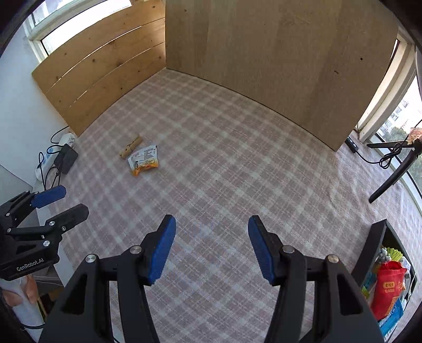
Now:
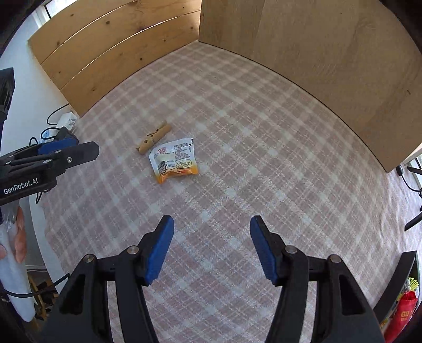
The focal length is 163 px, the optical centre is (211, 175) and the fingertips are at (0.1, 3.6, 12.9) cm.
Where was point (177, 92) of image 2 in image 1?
[147, 113]
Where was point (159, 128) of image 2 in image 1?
[135, 140]
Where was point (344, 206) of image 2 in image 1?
[285, 185]
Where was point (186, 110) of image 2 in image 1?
[152, 126]
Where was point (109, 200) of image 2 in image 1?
[102, 192]
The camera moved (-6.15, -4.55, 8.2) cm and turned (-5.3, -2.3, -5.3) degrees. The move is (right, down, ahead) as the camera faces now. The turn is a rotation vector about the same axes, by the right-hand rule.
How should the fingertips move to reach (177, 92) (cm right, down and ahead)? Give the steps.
Match in image 1: (147, 113)
Lens distortion: too large to triangulate
Depth by eye ≈ 24.9 cm
Right of the camera ≈ -5.8 cm
Down from the camera ≈ -14.3 cm
Offset = (right, down, depth) − fingertips = (-5.8, -14.3, 24.9) − (0.1, 3.6, 12.9) = (-5.9, -17.9, 12.0) cm
Between the fingers? no
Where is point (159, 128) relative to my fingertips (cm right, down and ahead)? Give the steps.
Match in image 1: (135, 140)
Lens distortion: too large to triangulate
Depth by eye ≈ 21.5 cm
Right of the camera ≈ -7.2 cm
Down from the camera ≈ -6.7 cm
Offset = (right, down, depth) − fingertips = (-7.2, -6.7, 21.5) − (0.1, 3.6, 12.9) = (-7.3, -10.3, 8.6) cm
Between the fingers? no
